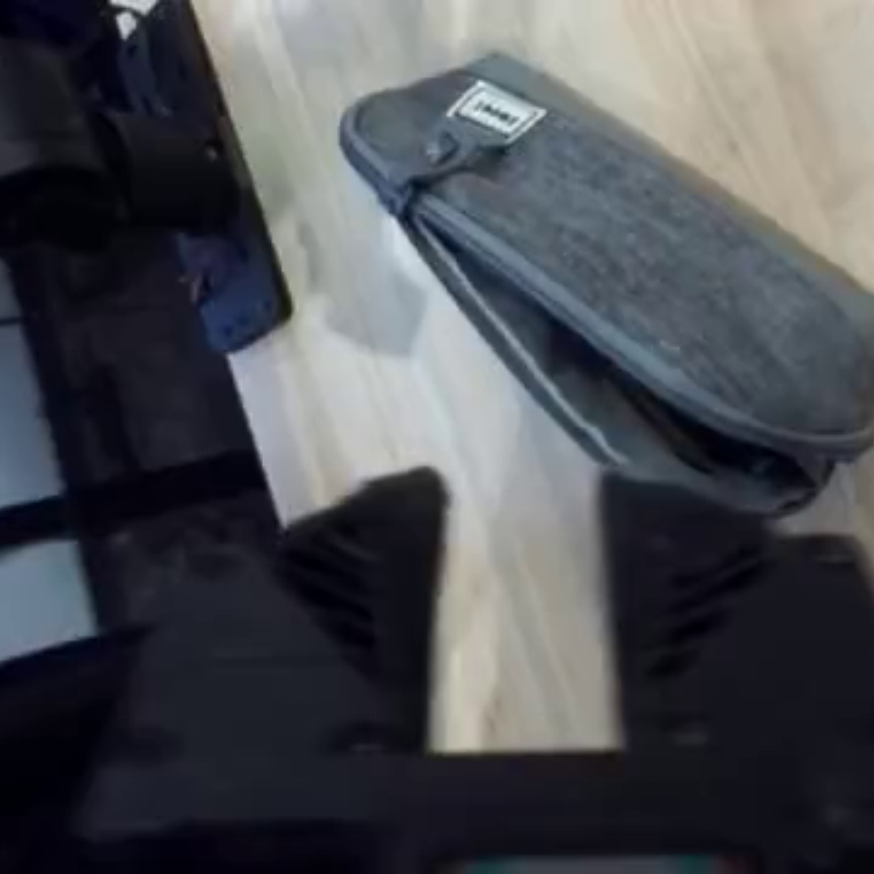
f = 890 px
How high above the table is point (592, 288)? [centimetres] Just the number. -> 9.4
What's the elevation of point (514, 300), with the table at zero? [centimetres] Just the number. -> 9.1
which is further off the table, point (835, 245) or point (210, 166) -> point (210, 166)
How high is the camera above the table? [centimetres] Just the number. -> 33.1
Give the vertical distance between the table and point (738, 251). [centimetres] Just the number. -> 4.6
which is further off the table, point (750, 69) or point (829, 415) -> point (829, 415)
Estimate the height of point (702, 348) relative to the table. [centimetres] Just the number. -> 8.6
